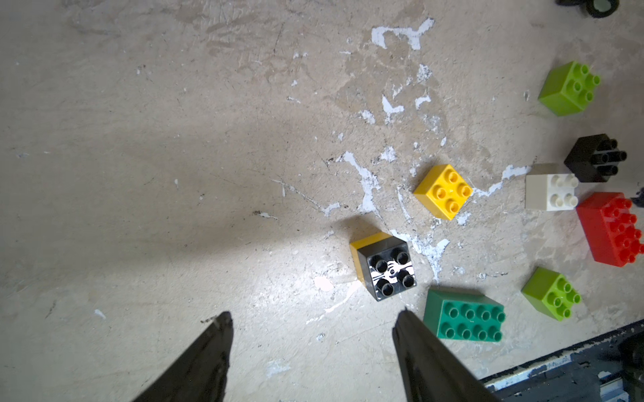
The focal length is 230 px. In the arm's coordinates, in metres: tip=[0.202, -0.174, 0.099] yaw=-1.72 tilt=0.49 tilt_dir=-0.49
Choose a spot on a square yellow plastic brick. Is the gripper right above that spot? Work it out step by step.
Square yellow plastic brick: pixel (443, 191)
Spot straight below the gripper: (299, 261)
Gap right in the picture ~ 0.115 m
Gap up in the picture ~ 0.054 m
Picture right, in the arm's axes = (cos(yaw), sin(yaw)) = (cos(-1.72), sin(-1.72)) = (-0.149, -0.989)
Picture up, in the arm's axes = (-sin(yaw), cos(yaw)) = (0.989, -0.149)
Move = gap right * picture right + gap up * picture up = 0.115 * (-0.149, -0.989) + 0.054 * (0.989, -0.149) = (0.036, -0.122) m
Goal = tip + move = (0.202, -0.174) + (0.036, -0.122) = (0.238, -0.296) m
Distance to move = sqrt(0.036**2 + (-0.122)**2) = 0.127 m
Lined up (within 0.02 m)? 0.127 >= 0.02, so no
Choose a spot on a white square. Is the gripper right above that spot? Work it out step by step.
White square: pixel (548, 189)
Spot straight below the gripper: (299, 261)
Gap right in the picture ~ 0.229 m
Gap up in the picture ~ 0.057 m
Picture right, in the arm's axes = (cos(yaw), sin(yaw)) = (cos(-1.72), sin(-1.72)) = (-0.149, -0.989)
Picture up, in the arm's axes = (-sin(yaw), cos(yaw)) = (0.989, -0.149)
Move = gap right * picture right + gap up * picture up = 0.229 * (-0.149, -0.989) + 0.057 * (0.989, -0.149) = (0.022, -0.235) m
Goal = tip + move = (0.202, -0.174) + (0.022, -0.235) = (0.224, -0.409) m
Distance to move = sqrt(0.022**2 + (-0.235)**2) = 0.236 m
Lined up (within 0.02 m)? 0.236 >= 0.02, so no
